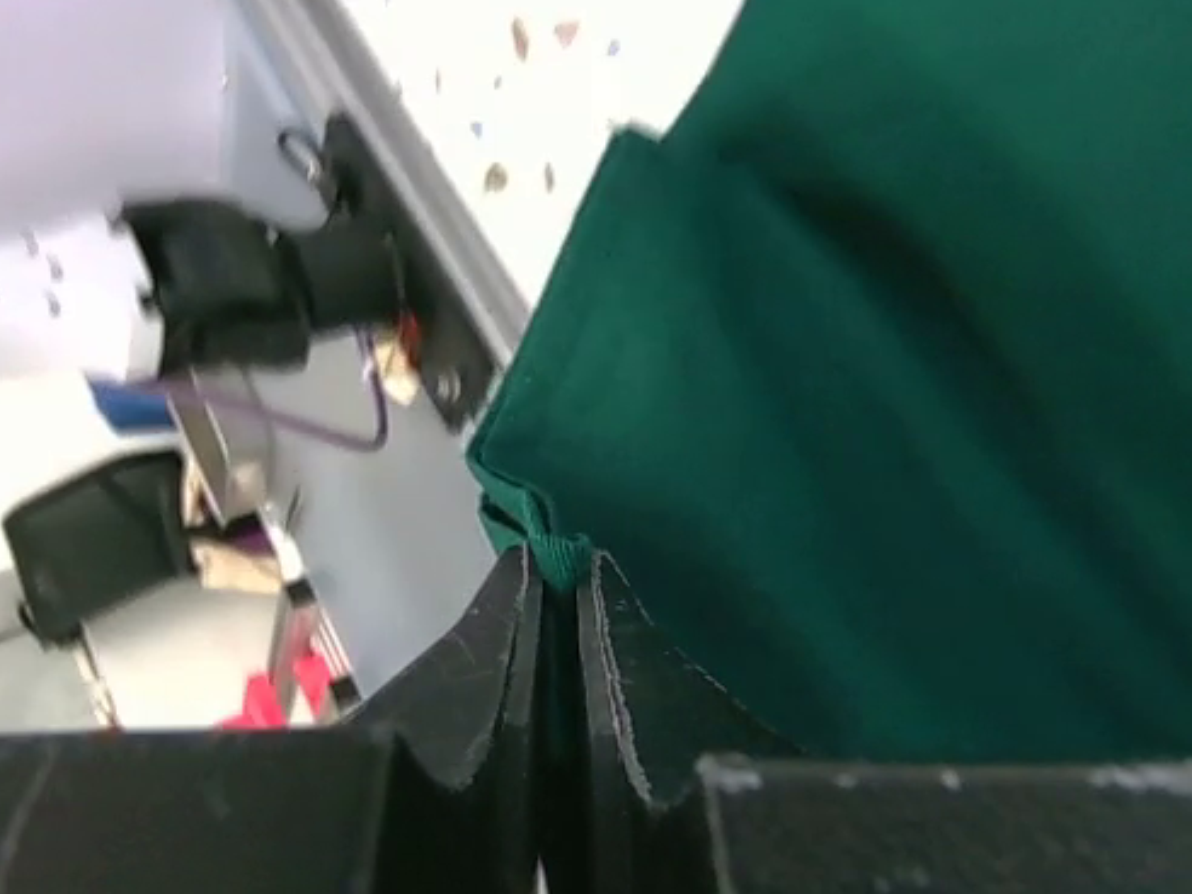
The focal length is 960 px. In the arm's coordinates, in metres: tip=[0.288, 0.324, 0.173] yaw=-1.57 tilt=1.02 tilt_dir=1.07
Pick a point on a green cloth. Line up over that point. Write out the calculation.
Green cloth: pixel (921, 367)
Spot straight below the gripper: (1036, 381)
Error right in the picture ~ -0.024 m
Error up in the picture ~ -0.002 m
Picture right, in the arm's axes = (cos(yaw), sin(yaw)) = (cos(-1.57), sin(-1.57)) = (0.001, -1.000)
Picture up, in the arm's axes = (-sin(yaw), cos(yaw)) = (1.000, 0.001)
Move = error right * picture right + error up * picture up = -0.024 * (0.001, -1.000) + (-0.002) * (1.000, 0.001) = (-0.002, 0.024) m
Target = tip + move = (0.288, 0.324) + (-0.002, 0.024) = (0.286, 0.348) m
Length of the move = sqrt((-0.002)**2 + 0.024**2) = 0.024 m
Lined up already (within 0.02 m)? 0.024 >= 0.02, so no
